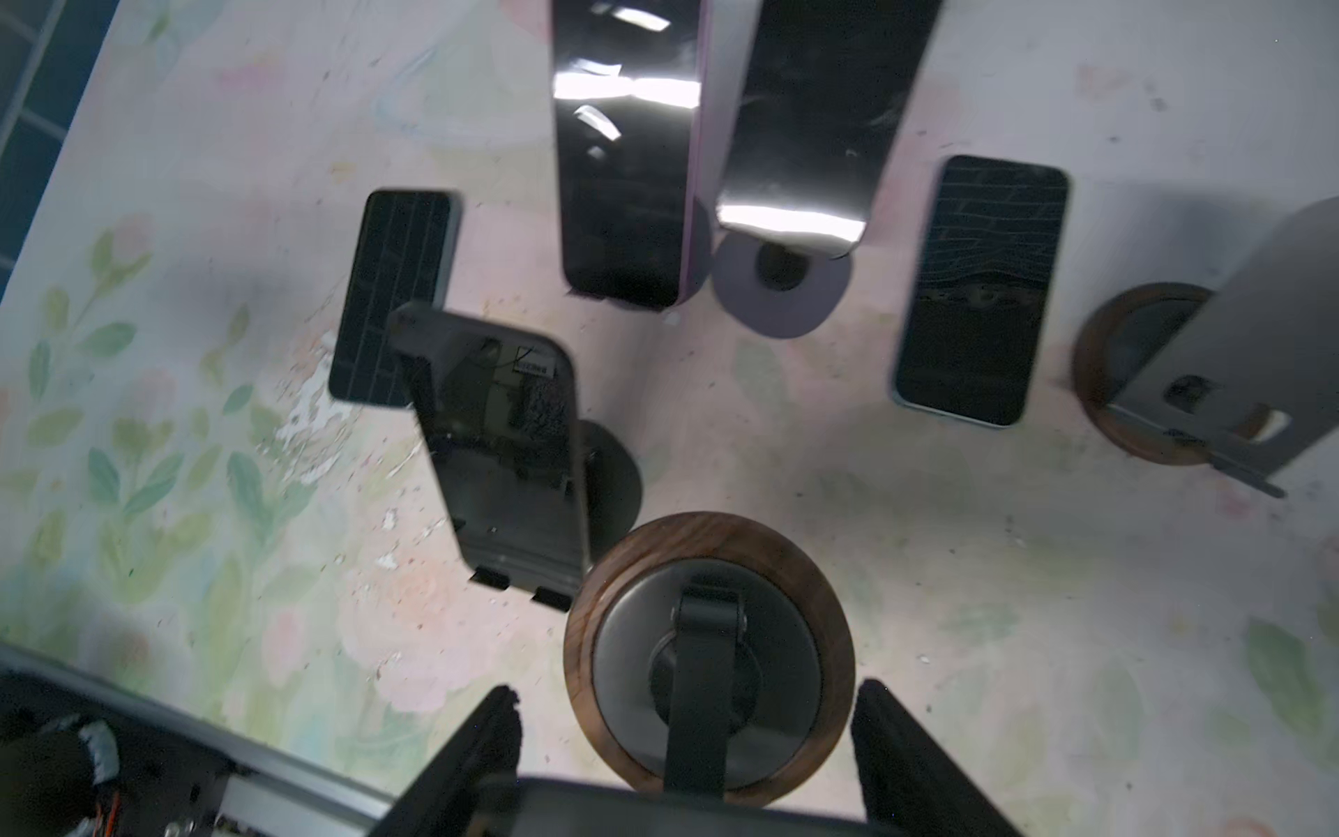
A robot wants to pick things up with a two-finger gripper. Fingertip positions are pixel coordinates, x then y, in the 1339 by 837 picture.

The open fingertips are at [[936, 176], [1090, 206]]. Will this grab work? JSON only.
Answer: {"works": false, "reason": "off_balance"}

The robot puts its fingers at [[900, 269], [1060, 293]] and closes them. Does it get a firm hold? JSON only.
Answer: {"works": true}

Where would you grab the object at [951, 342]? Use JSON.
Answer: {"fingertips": [[896, 274], [1059, 308]]}

